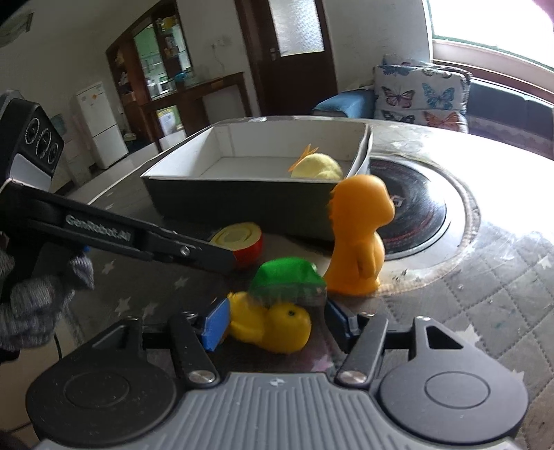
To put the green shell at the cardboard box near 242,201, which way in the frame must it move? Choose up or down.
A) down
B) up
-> B
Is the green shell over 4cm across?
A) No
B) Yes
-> A
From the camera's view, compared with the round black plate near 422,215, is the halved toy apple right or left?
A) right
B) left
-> B
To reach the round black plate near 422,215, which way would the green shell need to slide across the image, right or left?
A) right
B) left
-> A
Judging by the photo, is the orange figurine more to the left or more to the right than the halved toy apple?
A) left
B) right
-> B
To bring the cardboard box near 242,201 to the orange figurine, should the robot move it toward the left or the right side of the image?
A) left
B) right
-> B
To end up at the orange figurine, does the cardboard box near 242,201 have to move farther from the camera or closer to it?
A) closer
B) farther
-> A
